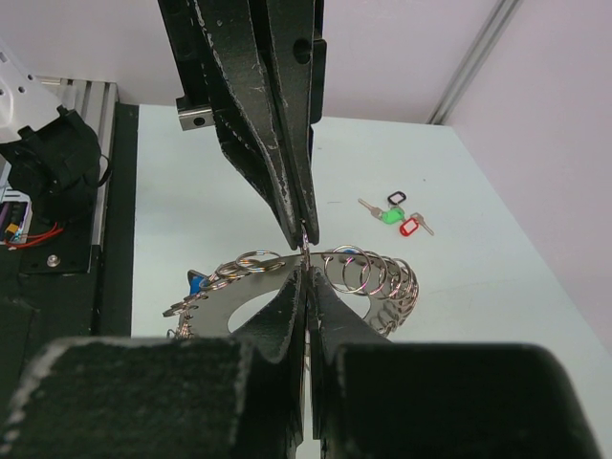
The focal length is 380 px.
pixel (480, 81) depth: 82.9 cm
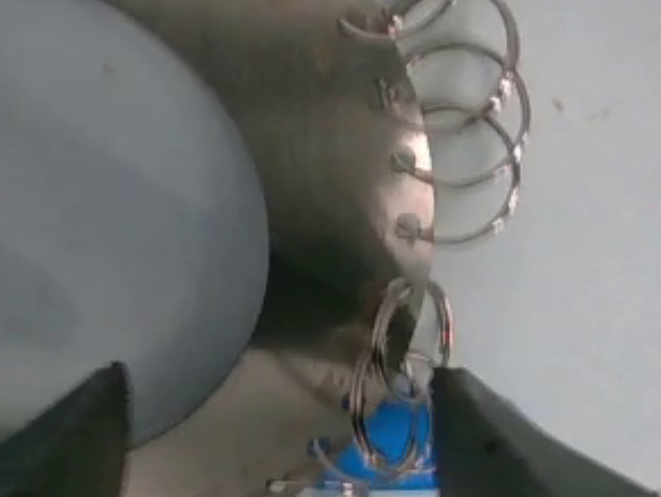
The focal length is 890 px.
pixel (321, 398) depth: 15.8 cm
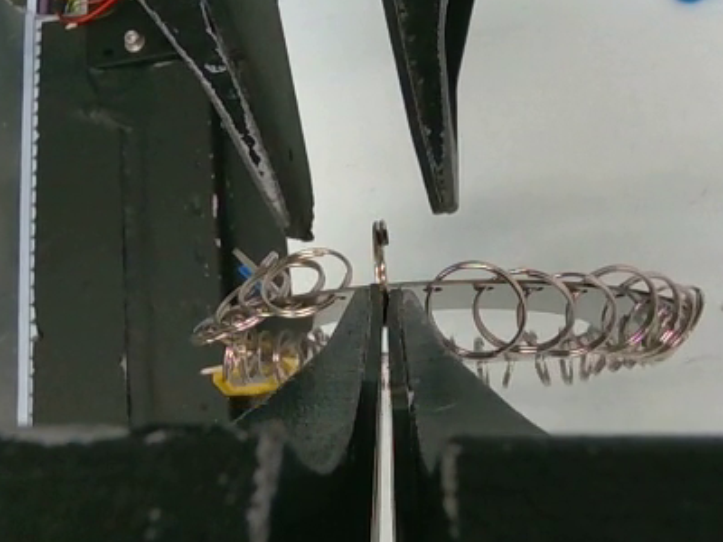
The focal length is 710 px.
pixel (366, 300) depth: 13.2 cm
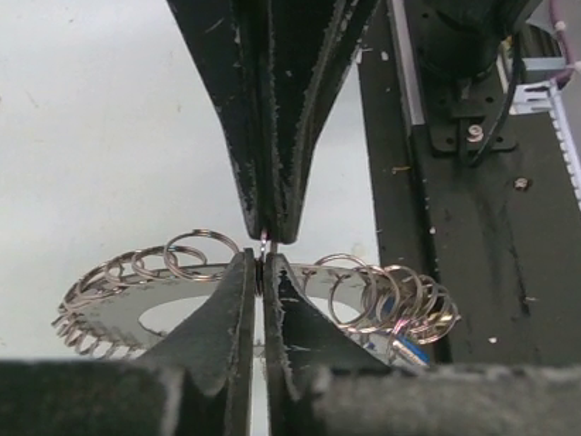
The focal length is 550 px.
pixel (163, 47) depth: 52.5 cm
